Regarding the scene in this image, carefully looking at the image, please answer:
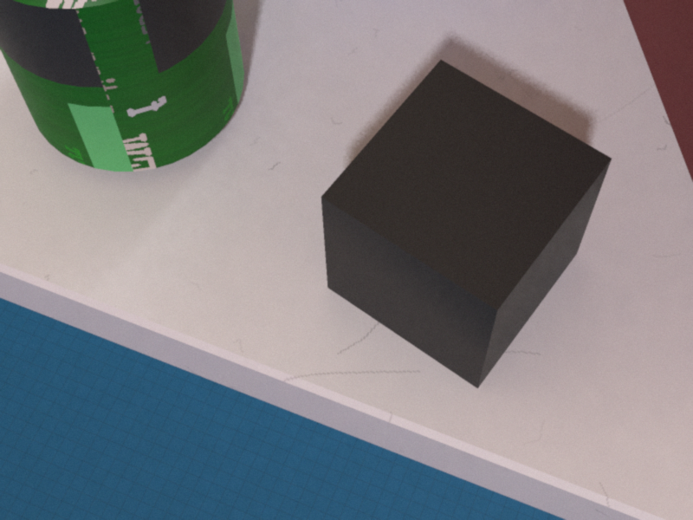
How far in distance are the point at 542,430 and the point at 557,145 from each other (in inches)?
3.22

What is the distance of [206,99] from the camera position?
33.7 cm

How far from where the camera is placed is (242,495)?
1271 millimetres

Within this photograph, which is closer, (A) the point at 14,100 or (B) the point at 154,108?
(B) the point at 154,108

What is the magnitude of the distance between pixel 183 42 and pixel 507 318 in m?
0.117

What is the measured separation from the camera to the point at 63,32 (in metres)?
0.289

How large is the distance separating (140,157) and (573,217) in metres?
0.135

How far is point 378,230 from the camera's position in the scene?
0.930ft

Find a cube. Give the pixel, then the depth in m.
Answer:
(459, 219), 0.285 m

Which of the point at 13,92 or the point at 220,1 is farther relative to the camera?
the point at 13,92

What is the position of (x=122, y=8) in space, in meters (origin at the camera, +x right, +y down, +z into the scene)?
(-0.057, -0.065, 0.284)

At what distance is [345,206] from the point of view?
0.287 meters

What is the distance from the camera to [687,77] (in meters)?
0.342

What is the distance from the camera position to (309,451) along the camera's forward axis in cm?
129.3

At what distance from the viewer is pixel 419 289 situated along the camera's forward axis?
29.4 cm

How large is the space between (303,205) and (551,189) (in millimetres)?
91

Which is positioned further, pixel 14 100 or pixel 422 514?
pixel 422 514

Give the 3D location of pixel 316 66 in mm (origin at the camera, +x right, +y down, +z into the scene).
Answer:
(-10, -66, 375)
